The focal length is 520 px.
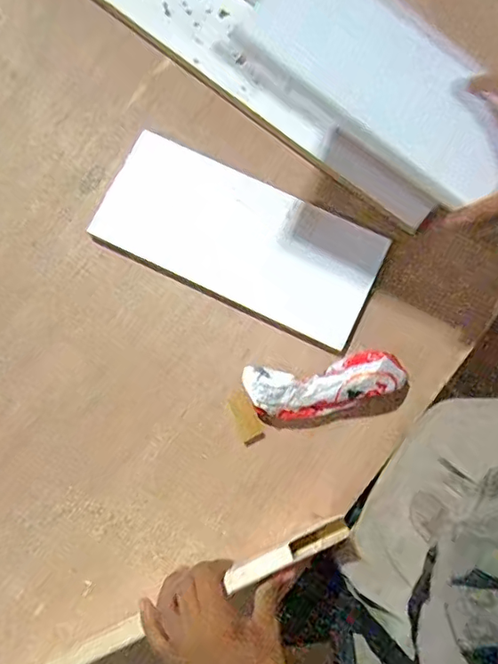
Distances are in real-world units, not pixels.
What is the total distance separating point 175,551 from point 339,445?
9.17 inches

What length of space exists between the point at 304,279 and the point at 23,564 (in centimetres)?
48.8

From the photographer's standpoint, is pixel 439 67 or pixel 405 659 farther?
pixel 439 67

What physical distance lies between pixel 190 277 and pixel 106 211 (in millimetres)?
148

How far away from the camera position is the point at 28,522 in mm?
634

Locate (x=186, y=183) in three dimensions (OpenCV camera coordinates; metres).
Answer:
(-0.083, -0.196, 0.688)

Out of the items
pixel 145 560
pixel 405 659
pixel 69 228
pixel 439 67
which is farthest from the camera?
pixel 69 228

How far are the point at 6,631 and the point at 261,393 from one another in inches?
15.67

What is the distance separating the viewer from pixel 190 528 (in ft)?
2.048

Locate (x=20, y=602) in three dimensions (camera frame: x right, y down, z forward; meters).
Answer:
(-0.267, 0.316, 0.607)

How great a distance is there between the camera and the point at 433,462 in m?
0.518

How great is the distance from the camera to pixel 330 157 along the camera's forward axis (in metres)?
0.679

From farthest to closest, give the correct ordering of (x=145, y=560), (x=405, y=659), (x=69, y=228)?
(x=69, y=228) → (x=145, y=560) → (x=405, y=659)

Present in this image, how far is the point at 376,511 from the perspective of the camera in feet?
1.740

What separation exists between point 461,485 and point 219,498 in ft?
0.953

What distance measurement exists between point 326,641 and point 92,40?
31.96 inches

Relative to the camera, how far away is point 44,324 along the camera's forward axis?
0.682 metres

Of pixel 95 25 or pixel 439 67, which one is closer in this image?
pixel 439 67

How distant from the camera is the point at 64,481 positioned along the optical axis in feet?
2.120

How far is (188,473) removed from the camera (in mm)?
641

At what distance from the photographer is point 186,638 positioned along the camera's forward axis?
1.434 feet

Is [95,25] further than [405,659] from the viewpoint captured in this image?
Yes

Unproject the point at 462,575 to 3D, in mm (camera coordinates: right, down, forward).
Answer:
(145, 165, 352)
